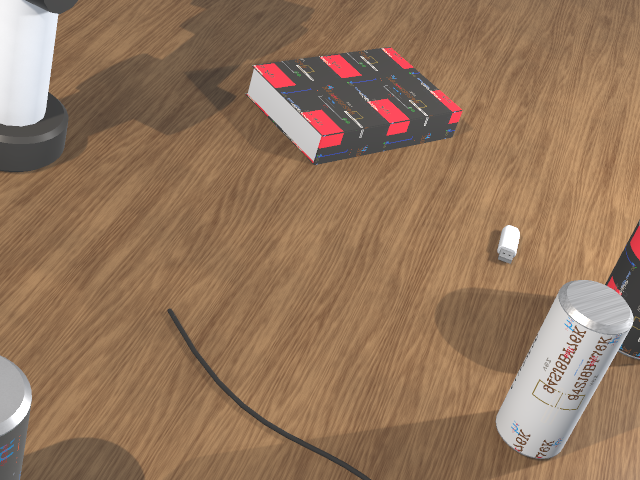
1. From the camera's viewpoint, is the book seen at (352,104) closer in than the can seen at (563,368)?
no
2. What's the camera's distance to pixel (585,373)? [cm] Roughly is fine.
Roughly 79 cm from the viewpoint.
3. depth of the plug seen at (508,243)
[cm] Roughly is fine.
Roughly 103 cm from the viewpoint.
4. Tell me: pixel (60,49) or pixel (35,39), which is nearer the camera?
It's pixel (35,39).
